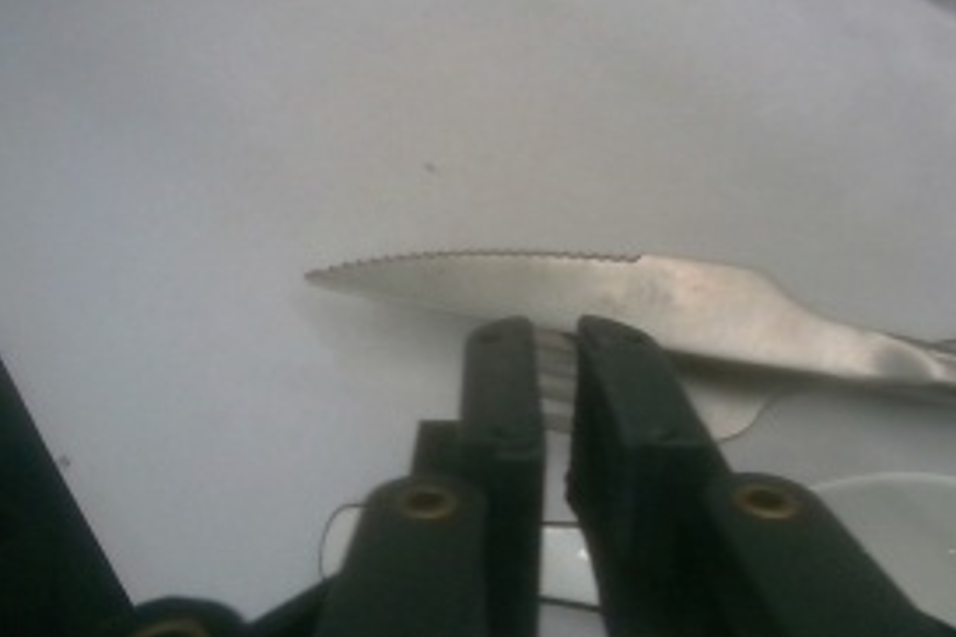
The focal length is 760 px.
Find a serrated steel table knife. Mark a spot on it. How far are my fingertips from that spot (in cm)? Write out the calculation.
Where the fingertips would meet: pixel (546, 370), depth ≈ 11.2 cm
Serrated steel table knife: pixel (716, 313), depth ≈ 15.4 cm
Forward = object depth - fingertip depth = 15.4 - 11.2 = 4.2 cm
Right of the fingertips ≈ 3.8 cm
Down from the fingertips ≈ -0.9 cm
Total distance = √(forward² + right² + down²) = √(4.2² + 3.8² + (-0.9)²) = 5.7 cm
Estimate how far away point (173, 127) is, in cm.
20.9
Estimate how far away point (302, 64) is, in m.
0.213
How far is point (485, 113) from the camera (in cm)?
19.9
